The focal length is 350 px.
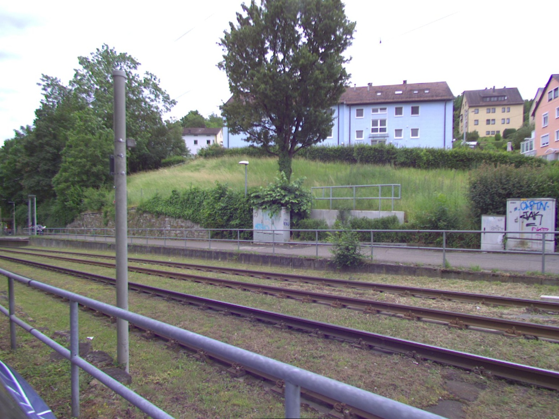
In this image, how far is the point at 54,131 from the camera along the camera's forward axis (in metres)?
43.9

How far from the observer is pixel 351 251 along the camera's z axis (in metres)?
10.00

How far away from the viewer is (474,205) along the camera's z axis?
10.8 metres

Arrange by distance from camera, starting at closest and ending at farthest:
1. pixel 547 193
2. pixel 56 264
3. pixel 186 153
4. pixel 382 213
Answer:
pixel 547 193
pixel 382 213
pixel 56 264
pixel 186 153

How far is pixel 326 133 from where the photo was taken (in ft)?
74.9

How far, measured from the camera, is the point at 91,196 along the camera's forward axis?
3223cm

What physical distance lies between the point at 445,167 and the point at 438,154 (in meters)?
1.35

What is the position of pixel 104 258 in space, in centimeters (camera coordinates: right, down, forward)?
(-838, 230, 1714)

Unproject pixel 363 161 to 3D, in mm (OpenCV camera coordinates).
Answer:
(8045, -4466, 33082)

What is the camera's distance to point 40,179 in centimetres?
4213

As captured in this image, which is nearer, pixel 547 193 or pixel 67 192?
pixel 547 193

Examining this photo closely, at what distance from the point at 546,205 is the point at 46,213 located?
48877mm

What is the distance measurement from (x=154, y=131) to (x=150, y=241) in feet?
124

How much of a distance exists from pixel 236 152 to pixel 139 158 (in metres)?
18.4

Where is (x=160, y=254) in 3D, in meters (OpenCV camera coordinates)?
(-5.87, 2.16, 17.52)

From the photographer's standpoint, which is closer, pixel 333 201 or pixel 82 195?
pixel 333 201

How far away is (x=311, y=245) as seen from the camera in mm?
13419

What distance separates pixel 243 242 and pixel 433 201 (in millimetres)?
8448

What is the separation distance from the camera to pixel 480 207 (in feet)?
34.7

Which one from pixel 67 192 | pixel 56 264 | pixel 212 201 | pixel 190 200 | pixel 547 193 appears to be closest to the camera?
pixel 547 193

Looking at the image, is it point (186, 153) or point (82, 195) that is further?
point (186, 153)

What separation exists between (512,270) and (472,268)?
2.52ft

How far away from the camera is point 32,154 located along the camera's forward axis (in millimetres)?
43386
